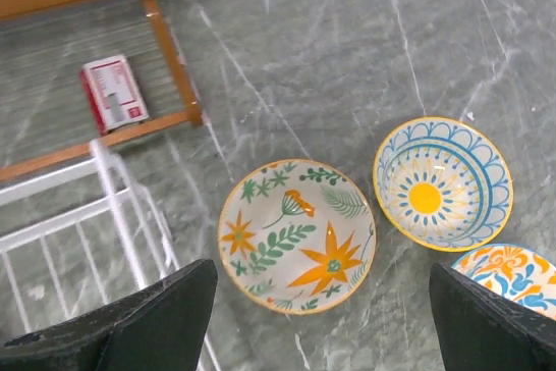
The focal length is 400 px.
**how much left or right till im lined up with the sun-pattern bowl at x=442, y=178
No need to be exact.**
110 millimeters to the right, roughly.

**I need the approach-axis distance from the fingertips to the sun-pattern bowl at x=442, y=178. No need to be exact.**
199 millimeters forward.

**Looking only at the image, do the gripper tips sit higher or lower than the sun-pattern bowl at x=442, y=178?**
In the image, the gripper tips appear lower than the sun-pattern bowl at x=442, y=178.

